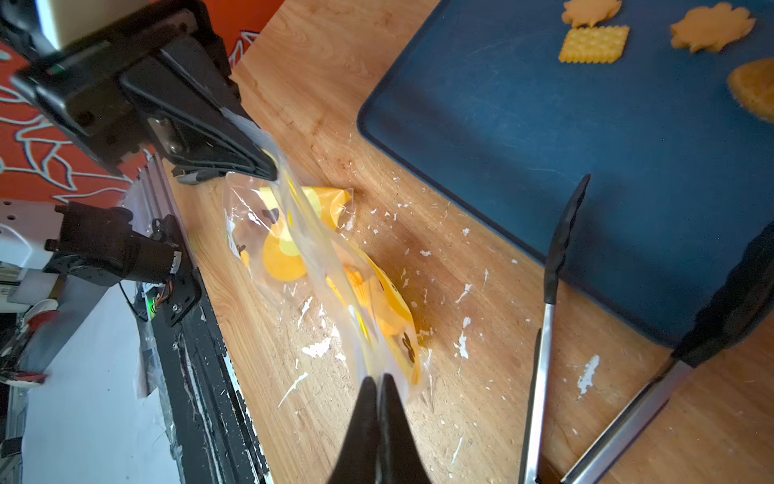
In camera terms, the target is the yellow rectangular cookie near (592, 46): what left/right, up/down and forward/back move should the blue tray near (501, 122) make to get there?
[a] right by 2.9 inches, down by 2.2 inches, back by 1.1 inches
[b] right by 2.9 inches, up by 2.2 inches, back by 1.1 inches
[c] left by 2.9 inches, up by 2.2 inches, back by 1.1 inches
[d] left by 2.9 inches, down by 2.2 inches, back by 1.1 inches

b

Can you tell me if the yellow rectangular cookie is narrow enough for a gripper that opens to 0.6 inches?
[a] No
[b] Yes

a

